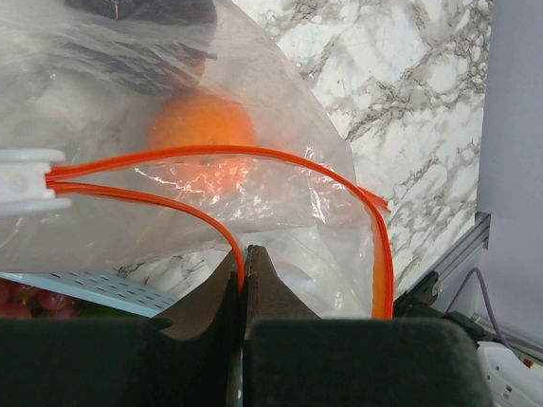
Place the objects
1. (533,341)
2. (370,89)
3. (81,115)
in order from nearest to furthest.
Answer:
1. (81,115)
2. (370,89)
3. (533,341)

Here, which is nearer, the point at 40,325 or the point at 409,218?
the point at 40,325

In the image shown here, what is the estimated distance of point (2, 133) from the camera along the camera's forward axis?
22.0 cm

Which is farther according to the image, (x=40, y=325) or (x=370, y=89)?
(x=370, y=89)

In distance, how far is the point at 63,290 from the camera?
7.23 inches

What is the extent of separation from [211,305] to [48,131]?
0.21 m

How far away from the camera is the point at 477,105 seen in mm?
628

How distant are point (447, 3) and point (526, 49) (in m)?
0.20

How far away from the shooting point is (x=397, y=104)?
0.48 metres

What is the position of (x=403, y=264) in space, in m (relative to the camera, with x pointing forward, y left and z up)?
(0.604, -0.214, -0.098)

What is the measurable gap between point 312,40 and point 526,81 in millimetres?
462

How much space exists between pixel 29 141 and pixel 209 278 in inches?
7.62

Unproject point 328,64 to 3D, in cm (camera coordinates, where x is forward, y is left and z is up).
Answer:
(38.0, -5.8, 14.2)

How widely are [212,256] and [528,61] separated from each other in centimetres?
60.2

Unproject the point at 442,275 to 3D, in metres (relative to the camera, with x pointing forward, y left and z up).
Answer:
(0.711, -0.326, -0.138)

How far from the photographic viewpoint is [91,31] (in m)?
0.23

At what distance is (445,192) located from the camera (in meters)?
0.64

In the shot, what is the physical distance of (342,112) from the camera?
414 millimetres

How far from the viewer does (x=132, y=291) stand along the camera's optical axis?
261mm

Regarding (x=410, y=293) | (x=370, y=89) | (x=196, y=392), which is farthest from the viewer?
(x=410, y=293)

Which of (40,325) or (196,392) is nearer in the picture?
(40,325)

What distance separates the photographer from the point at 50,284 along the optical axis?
17.9 cm

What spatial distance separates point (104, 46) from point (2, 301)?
0.550 feet
